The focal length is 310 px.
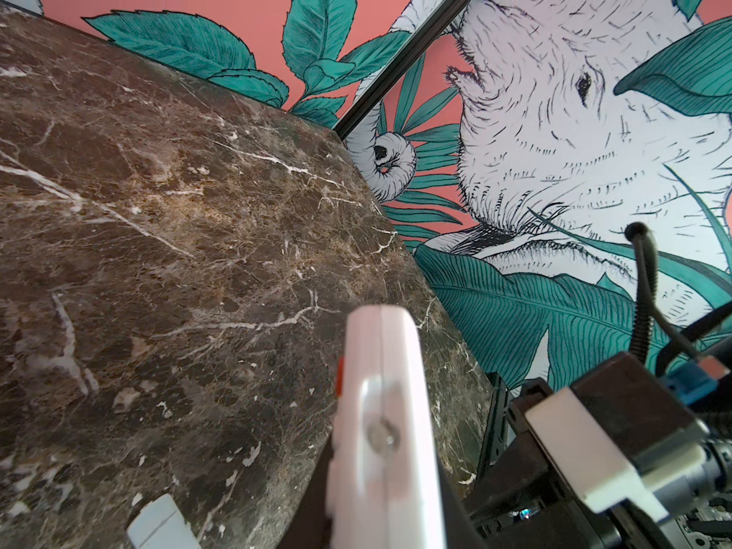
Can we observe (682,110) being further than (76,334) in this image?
Yes

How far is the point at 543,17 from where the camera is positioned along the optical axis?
60.8cm

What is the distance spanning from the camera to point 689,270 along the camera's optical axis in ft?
1.865

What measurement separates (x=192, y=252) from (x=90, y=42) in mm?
265

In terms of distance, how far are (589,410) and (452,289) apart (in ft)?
2.269

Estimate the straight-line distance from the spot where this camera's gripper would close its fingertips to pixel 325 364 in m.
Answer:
0.286

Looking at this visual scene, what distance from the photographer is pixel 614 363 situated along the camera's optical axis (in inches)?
4.51

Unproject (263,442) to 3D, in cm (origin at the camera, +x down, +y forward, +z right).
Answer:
(13.5, 27.5, -8.8)

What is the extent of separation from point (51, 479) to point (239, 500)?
0.113 metres

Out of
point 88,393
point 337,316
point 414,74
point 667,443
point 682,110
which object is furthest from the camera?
point 414,74

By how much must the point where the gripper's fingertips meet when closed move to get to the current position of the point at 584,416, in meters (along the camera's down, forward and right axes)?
(0.001, 0.018, 0.079)

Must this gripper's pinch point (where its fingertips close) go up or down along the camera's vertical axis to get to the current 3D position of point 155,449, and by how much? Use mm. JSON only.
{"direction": "down", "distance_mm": 64}

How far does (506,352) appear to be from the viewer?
75.4cm

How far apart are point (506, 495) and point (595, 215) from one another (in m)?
0.648

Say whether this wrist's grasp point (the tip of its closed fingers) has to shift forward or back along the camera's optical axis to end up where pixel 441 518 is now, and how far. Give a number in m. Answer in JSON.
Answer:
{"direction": "back", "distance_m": 0.037}

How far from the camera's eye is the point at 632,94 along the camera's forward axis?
56.1 centimetres

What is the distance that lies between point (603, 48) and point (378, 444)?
816 mm

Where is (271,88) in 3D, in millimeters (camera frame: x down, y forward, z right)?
(-349, 613, -189)

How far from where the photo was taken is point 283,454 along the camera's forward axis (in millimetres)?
283

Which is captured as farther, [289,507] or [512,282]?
[512,282]

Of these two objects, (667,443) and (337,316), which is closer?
(667,443)

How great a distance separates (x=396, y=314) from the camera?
0.270 feet

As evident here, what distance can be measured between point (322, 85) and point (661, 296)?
0.821m

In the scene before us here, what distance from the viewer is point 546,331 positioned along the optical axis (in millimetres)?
705

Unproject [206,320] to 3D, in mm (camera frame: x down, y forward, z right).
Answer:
(39, 292, -147)

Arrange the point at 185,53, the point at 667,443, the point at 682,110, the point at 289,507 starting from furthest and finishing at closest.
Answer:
the point at 682,110, the point at 185,53, the point at 289,507, the point at 667,443

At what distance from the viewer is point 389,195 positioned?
2.727ft
